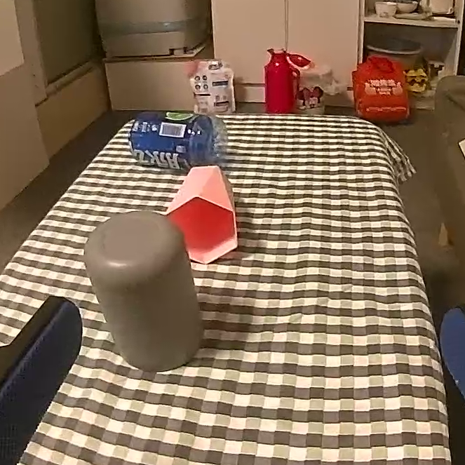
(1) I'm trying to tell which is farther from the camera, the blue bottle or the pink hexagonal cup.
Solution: The blue bottle
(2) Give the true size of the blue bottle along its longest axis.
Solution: 12.2cm
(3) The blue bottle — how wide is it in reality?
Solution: 7.0cm
